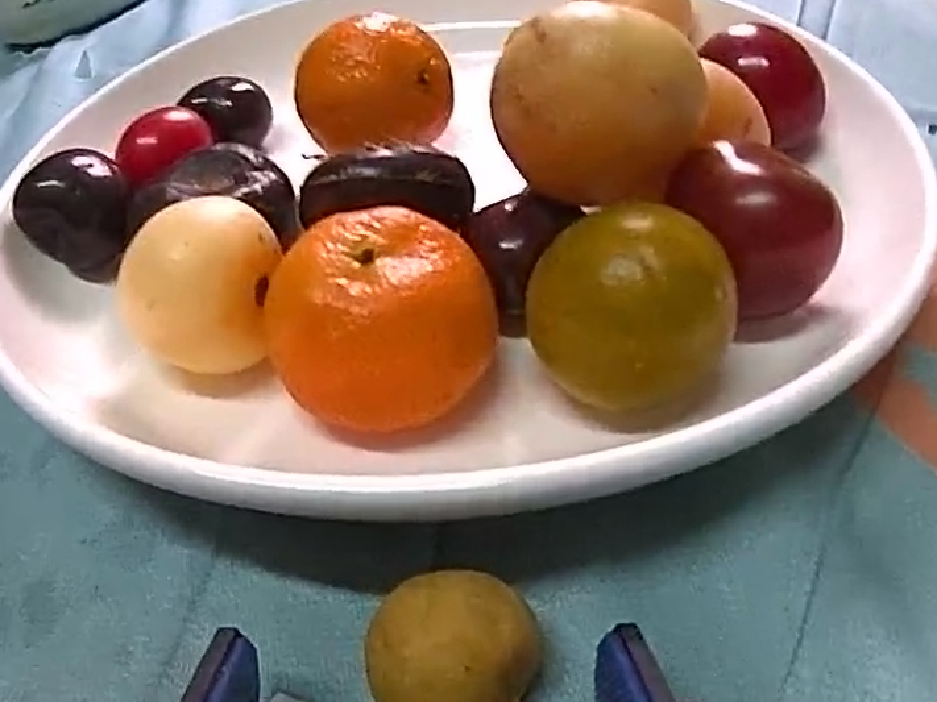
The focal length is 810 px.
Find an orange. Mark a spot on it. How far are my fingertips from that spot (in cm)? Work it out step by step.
Where the fingertips would meet: pixel (437, 664), depth ≈ 12.9 cm
Orange: pixel (377, 307), depth ≈ 14.3 cm
Forward = object depth − fingertip depth = 14.3 − 12.9 = 1.4 cm
Right of the fingertips ≈ -1.0 cm
Down from the fingertips ≈ -6.0 cm
Straight-line distance = √(forward² + right² + down²) = √(1.4² + (-1.0)² + (-6.0)²) = 6.2 cm
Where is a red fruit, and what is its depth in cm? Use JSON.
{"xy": [772, 212], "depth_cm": 14.7}
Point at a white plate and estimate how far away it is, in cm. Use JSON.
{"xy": [48, 332], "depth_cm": 18.2}
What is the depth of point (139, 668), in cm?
14.3
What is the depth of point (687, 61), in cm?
14.5
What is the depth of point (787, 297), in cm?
15.4
